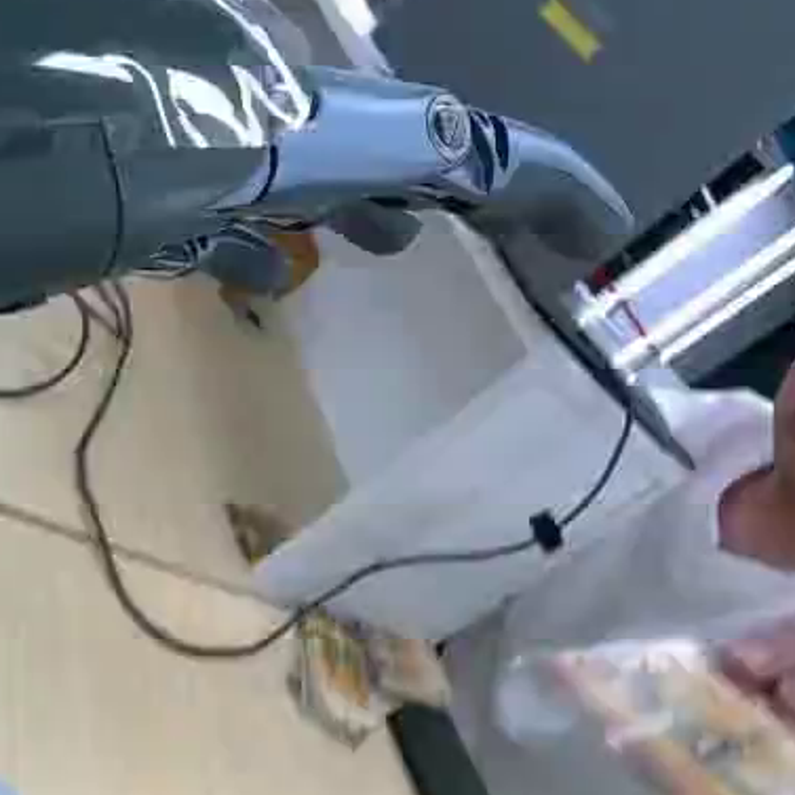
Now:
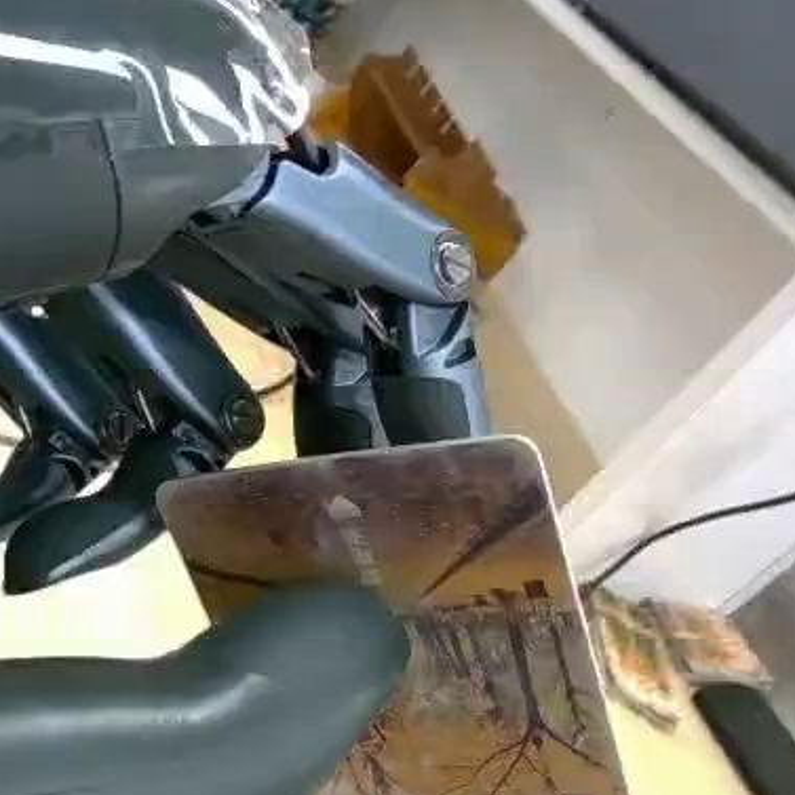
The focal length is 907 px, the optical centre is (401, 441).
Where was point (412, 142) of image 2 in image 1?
hidden
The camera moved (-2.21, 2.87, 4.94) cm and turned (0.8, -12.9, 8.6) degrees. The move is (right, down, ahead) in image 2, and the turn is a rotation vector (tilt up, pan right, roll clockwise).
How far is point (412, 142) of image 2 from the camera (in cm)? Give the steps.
Match in image 1: hidden, so can't triangulate
Depth by eye: about 81.9 cm
